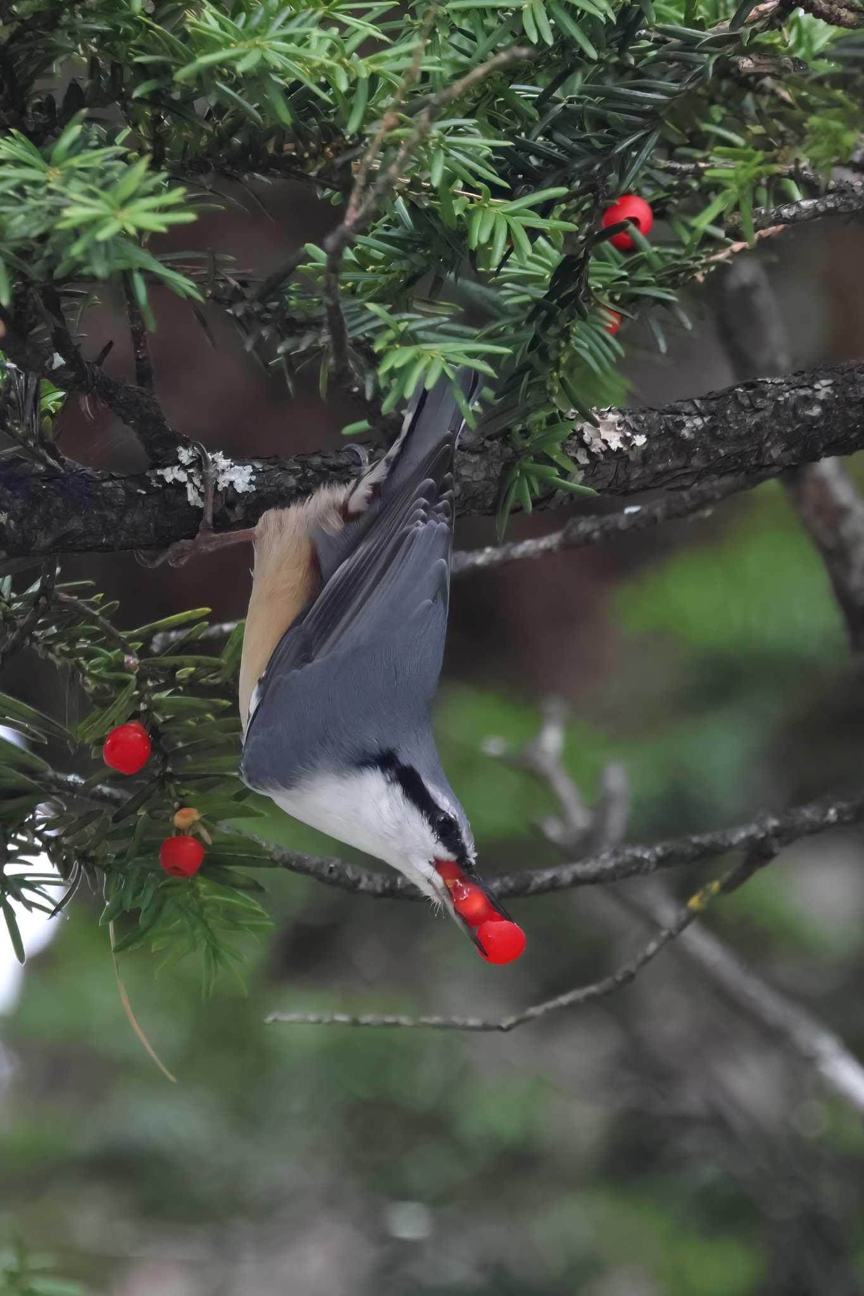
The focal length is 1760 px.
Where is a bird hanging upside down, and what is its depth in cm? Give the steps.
Position in the image: (369, 666)
Endpoints: (421, 392), (488, 957)
Span in pixels = sqrt((488 - 421)^2 + (957 - 392)^2) = 569 px
Physical span: about 12.3 cm
Depth = focal length * physical span / span in pixels = 1760 * 12.3 / 569 = 38.0 cm
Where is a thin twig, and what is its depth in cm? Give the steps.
Position in the image: (561, 1000)
Endpoints: (266, 1019), (747, 871)
Span in pixels = sqrt((747 - 266)^2 + (1019 - 871)^2) = 503 px
Physical span: about 10.5 cm
Depth = focal length * physical span / span in pixels = 1760 * 10.5 / 503 = 36.7 cm
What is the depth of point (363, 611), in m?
0.386
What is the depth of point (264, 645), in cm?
38.6
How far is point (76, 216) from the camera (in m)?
0.249
